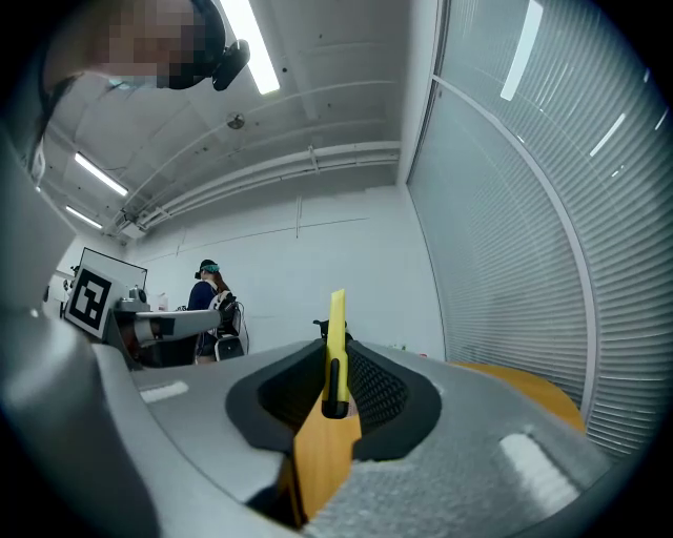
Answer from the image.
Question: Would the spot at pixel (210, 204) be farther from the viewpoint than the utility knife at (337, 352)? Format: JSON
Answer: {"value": true}

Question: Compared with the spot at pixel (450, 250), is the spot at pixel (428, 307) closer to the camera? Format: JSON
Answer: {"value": false}

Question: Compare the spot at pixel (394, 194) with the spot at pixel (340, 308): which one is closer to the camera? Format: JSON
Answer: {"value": "spot at pixel (340, 308)"}

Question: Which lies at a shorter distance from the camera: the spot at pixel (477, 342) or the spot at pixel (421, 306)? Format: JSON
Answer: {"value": "spot at pixel (477, 342)"}

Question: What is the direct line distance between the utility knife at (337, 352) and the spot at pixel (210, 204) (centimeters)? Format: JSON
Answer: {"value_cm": 335.4}

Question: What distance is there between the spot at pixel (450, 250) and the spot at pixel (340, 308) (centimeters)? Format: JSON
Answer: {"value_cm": 113.7}

